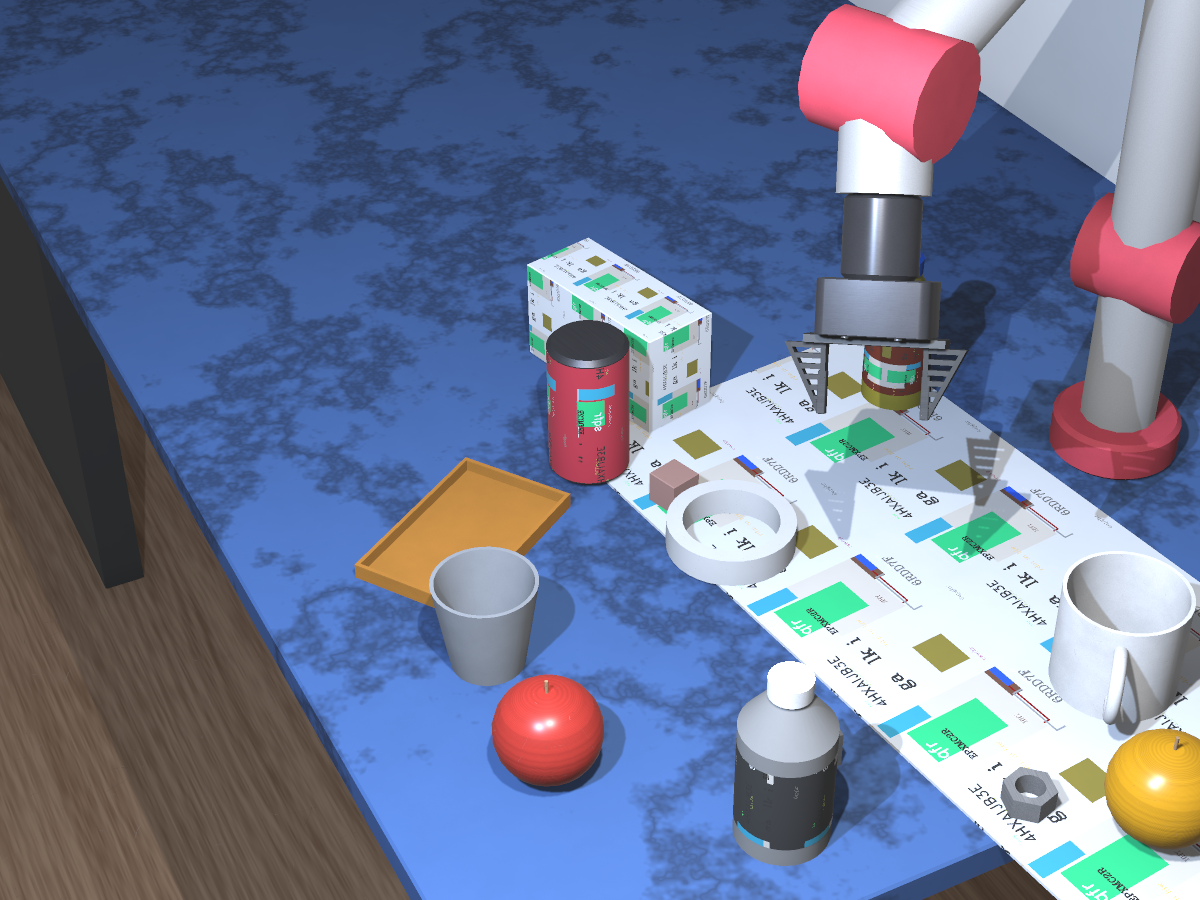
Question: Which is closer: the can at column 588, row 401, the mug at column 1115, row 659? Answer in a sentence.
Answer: The mug is closer to the camera.

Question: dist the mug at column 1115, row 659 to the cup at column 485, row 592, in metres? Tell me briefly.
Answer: Best guess: 0.45 m.

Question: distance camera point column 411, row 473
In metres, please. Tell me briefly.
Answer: Looks like 1.69 m.

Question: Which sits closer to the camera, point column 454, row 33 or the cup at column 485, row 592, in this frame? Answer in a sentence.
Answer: The nearer one is the cup at column 485, row 592.

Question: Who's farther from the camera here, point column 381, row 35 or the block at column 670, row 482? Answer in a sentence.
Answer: I think point column 381, row 35.

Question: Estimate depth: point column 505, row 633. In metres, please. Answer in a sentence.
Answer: It's about 1.45 m away.

